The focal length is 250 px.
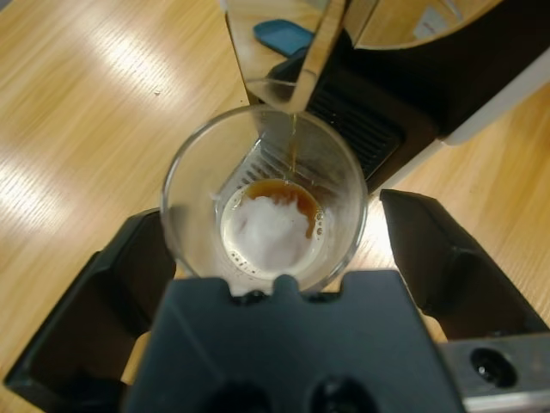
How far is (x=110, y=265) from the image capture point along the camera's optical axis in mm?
73

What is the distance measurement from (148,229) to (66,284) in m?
0.153

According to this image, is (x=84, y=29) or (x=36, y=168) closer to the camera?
(x=36, y=168)

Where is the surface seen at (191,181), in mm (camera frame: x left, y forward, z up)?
(34, 97, 16)

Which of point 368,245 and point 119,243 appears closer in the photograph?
point 119,243

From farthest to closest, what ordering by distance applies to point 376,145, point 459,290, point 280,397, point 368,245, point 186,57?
1. point 186,57
2. point 368,245
3. point 376,145
4. point 459,290
5. point 280,397

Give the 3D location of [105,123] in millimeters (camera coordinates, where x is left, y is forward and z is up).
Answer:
(148, 213, 84)

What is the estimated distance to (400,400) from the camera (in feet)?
0.128

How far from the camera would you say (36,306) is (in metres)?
0.185

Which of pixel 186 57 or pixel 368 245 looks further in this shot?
pixel 186 57

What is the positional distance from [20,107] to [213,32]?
0.605 feet

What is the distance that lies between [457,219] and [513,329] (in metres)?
0.159

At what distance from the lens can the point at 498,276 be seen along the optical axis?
0.067 metres

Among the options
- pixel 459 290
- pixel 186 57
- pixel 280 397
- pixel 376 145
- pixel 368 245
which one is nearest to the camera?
pixel 280 397

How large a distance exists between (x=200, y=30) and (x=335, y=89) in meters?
0.213

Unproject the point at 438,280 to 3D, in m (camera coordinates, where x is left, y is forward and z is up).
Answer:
(-0.050, 0.081, -0.018)

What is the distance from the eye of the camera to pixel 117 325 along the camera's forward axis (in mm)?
79

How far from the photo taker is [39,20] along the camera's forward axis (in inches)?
9.26

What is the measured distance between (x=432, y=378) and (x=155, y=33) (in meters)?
0.306

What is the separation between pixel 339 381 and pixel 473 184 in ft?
0.723

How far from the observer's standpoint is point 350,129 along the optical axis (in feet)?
0.331

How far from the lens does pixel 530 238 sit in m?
0.192

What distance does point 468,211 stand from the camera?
197 millimetres
